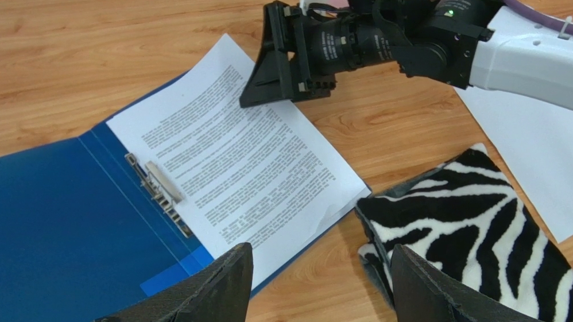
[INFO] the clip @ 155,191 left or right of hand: Left.
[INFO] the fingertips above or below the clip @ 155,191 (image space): Below.
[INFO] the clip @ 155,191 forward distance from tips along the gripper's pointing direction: 24 centimetres.
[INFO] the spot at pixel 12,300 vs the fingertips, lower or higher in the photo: Lower.
